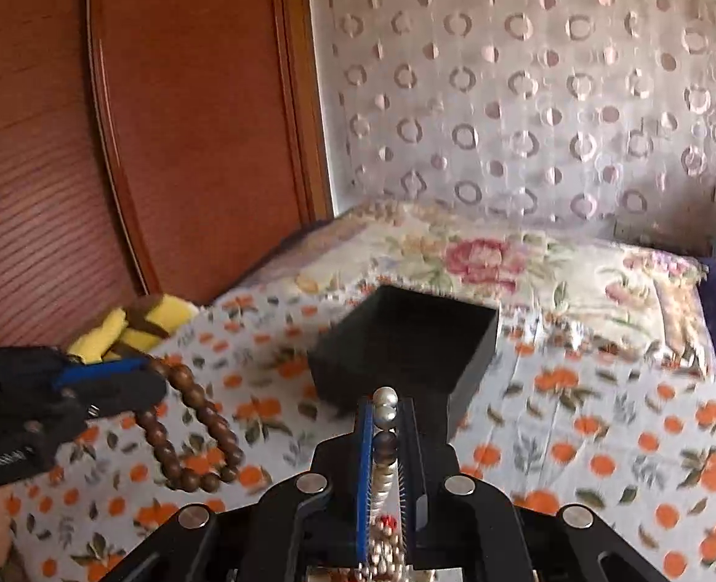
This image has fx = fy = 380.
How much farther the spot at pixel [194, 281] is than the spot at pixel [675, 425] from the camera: eighty-one centimetres.
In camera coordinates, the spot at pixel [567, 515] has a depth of six centimetres.
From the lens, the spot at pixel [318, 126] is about two hundred twenty-one centimetres away.
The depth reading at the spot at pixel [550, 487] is twenty-two centimetres.
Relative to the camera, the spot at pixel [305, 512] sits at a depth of seven centimetres.
